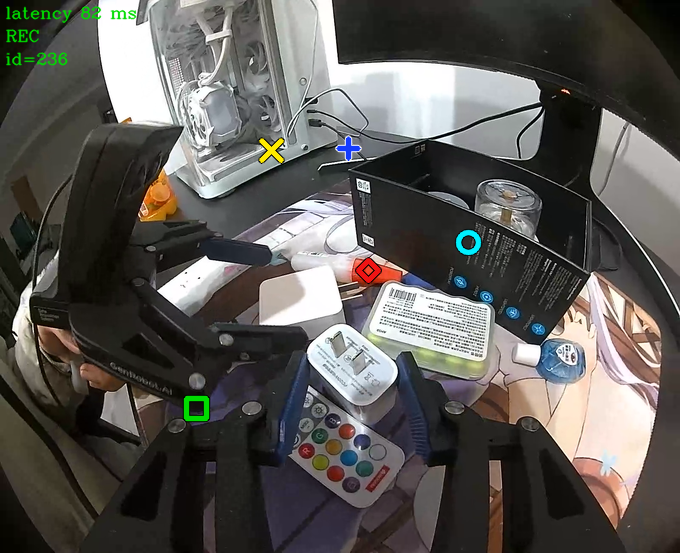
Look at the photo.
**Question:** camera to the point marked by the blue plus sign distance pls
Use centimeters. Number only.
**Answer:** 43.2

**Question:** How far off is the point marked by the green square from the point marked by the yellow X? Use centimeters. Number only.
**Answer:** 45.9

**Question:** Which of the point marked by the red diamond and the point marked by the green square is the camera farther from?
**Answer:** point marked by the red diamond

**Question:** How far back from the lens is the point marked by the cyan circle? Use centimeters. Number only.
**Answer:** 14.4

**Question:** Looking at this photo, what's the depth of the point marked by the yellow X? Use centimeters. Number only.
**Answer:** 41.1

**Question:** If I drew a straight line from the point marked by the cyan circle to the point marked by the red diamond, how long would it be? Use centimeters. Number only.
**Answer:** 7.3

